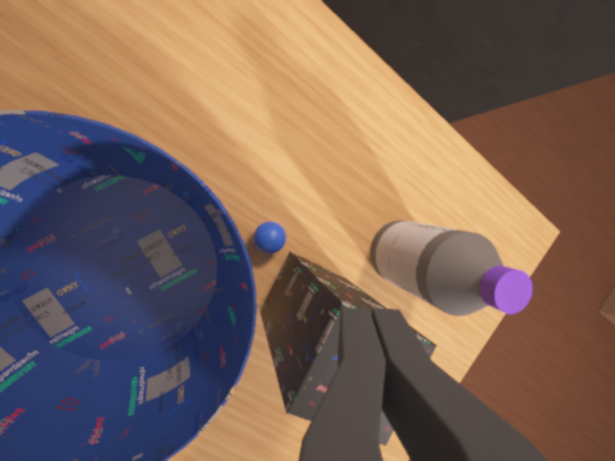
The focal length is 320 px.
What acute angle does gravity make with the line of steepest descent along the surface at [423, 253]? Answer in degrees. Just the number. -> 0
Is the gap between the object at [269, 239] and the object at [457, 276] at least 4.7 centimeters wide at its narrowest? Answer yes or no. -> yes
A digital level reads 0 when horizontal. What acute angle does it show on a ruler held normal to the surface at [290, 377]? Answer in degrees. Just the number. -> 0
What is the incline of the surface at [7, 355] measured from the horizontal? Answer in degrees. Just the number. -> 68
